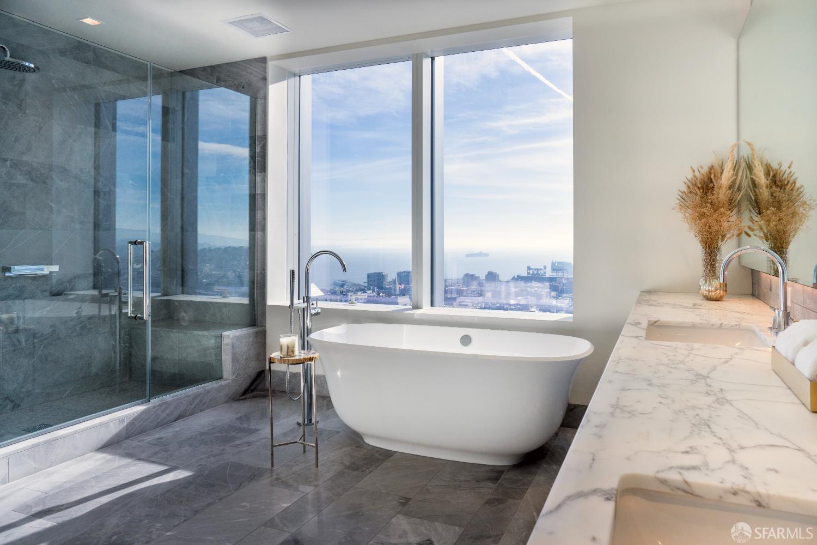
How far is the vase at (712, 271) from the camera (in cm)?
276.3
